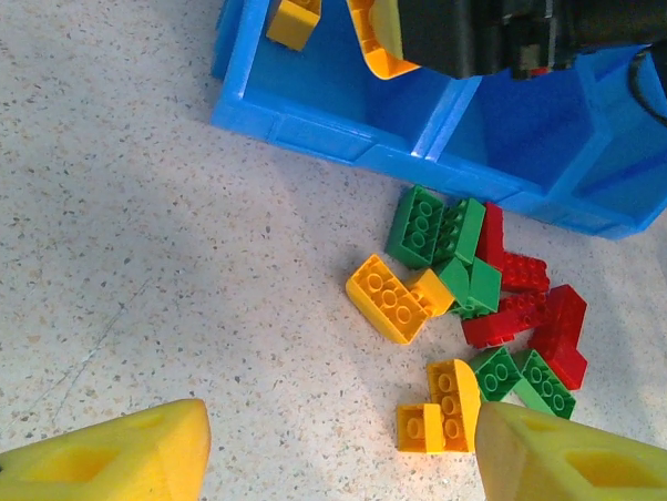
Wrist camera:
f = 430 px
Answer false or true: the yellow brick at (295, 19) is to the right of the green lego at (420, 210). False.
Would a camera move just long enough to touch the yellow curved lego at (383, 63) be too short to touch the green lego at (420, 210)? Yes.
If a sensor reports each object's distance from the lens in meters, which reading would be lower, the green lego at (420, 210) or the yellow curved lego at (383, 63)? The yellow curved lego.
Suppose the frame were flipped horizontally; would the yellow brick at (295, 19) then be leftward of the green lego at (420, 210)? No.
